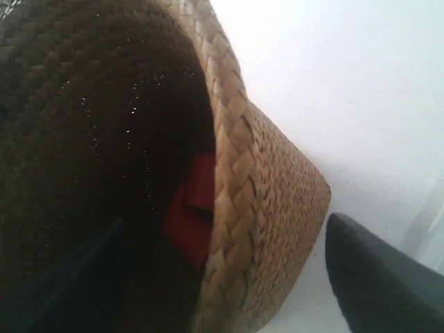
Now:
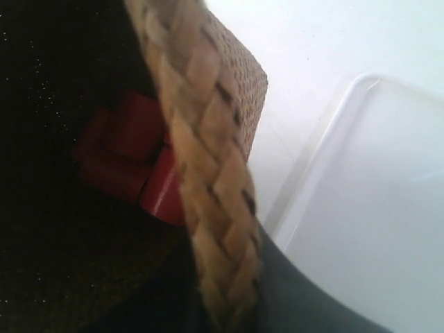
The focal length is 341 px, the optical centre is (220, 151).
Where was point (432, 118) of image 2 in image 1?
out of view
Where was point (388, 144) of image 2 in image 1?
out of view
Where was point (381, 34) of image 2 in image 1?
out of view
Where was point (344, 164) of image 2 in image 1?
out of view
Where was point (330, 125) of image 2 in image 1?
out of view
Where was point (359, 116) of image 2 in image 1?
out of view
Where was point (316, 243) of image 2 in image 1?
out of view
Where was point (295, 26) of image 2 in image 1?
out of view
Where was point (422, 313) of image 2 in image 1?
out of view
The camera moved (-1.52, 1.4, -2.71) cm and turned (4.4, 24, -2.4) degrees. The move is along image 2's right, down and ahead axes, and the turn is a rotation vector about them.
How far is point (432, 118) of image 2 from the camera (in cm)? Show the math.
Same point in image 1: out of view, so can't triangulate
Depth by eye ≈ 37.5 cm
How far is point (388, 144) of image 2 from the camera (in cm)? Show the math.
Same point in image 1: out of view, so can't triangulate
Depth by eye ≈ 36.8 cm
